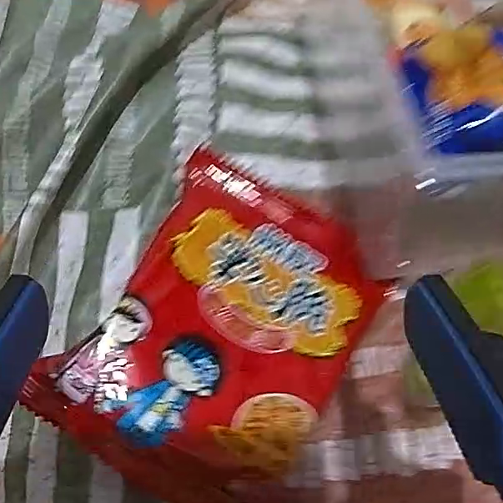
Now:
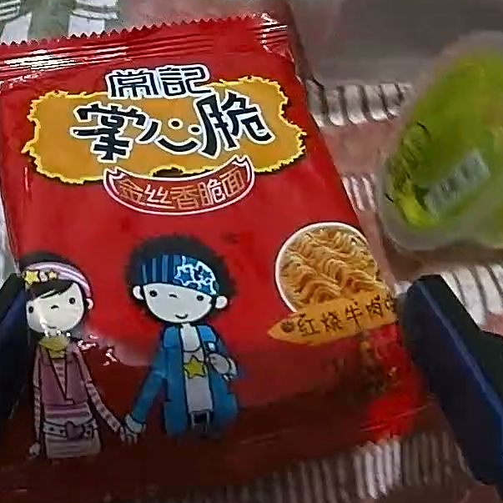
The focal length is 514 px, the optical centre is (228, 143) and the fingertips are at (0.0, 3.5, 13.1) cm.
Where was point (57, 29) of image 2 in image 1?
[161, 220]
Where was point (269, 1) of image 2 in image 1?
[333, 194]
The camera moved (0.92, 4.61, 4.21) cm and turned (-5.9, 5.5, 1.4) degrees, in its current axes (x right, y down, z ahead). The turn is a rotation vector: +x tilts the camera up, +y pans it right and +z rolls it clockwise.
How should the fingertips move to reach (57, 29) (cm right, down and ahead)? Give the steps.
Same point in image 1: (161, 220)
Lens distortion: large, but it has little effect on this depth
Without the rotation = (161, 220) rotated by (5.9, -5.5, -1.4) degrees = (112, 170)
Parallax in y = 170 - 29 = 141 px
Pixels from centre = 170 - 143 = 27 px
Depth = (focal length × move down - pixels from centre × move ahead) / parallax = (514 × 4.61 - 27 × 4.21) / 141 = (2369.54 - 113.67) / 141 = 2255.87 / 141 = 16.0 cm
Right of the camera ≈ -5.6 cm
Down from the camera ≈ -3.7 cm
Offset = (right, down, depth) - fingertips = (-5.6, -3.7, 16.0) - (0.0, 3.5, 13.1) = (-5.6, -7.2, 2.9) cm
Between the fingers? no
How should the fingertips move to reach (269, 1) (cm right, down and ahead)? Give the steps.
Same point in image 1: (333, 194)
Lens distortion: small
Without the rotation = (333, 194) rotated by (5.9, -5.5, -1.4) degrees = (283, 139)
Parallax in y = 139 - 1 = 138 px
Pixels from centre = 139 - 143 = -4 px
Depth = (focal length × move down - pixels from centre × move ahead) / parallax = (514 × 4.61 - (-4) × 4.21) / 138 = (2369.54 - (-16.84)) / 138 = 2386.38 / 138 = 17.3 cm
Right of the camera = (x - centre x) × depth / focal length = (269 - 228) × 17.3 / 514 = 1.4 cm
Down from the camera = (y - centre y) × depth / focal length = (1 - 143) × 17.3 / 514 = -4.8 cm
Offset = (right, down, depth) - fingertips = (1.4, -4.8, 17.3) - (0.0, 3.5, 13.1) = (1.4, -8.3, 4.2) cm
Between the fingers? no
